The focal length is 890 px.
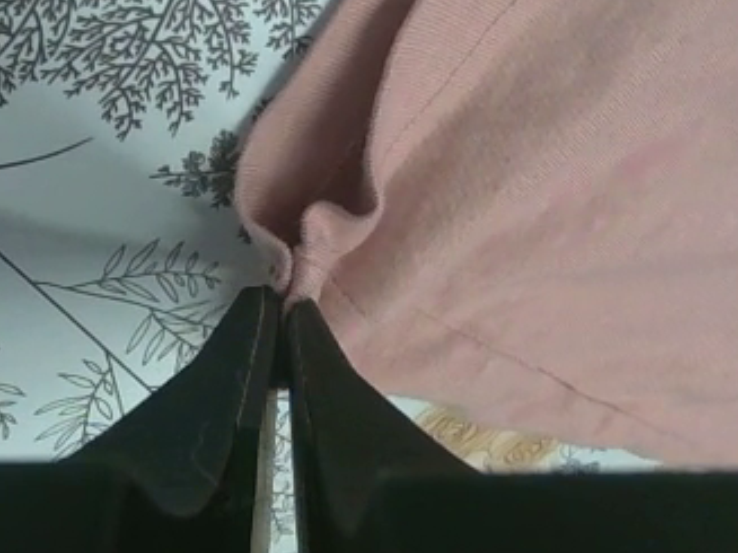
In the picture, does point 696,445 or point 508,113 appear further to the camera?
point 696,445

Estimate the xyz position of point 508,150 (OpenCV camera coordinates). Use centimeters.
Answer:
(2.4, -2.2, 15.5)

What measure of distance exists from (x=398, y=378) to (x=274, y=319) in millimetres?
69

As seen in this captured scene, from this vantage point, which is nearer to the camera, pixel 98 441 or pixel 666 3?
pixel 98 441

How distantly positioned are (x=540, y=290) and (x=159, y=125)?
96 mm

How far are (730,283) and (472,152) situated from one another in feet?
0.351

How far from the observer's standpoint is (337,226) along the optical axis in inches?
5.88

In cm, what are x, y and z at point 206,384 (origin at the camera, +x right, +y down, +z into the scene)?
(-1.8, 1.2, 10.0)

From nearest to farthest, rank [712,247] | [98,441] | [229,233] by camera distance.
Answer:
[98,441] < [229,233] < [712,247]

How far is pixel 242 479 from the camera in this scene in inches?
2.93

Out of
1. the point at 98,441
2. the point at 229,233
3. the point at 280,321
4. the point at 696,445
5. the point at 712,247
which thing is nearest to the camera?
the point at 98,441

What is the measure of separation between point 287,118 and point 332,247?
0.027m

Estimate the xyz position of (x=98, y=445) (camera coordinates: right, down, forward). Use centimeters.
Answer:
(-2.6, 1.6, 8.3)

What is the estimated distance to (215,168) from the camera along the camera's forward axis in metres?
0.139

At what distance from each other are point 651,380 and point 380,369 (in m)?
0.099

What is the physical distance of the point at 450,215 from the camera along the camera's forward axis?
6.31 inches

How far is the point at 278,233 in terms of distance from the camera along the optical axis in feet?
0.492

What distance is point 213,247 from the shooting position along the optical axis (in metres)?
0.152

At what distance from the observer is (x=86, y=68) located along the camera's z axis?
4.55 inches

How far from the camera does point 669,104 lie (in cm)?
16.8

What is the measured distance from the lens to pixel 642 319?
224 millimetres

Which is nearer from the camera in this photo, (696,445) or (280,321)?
(280,321)
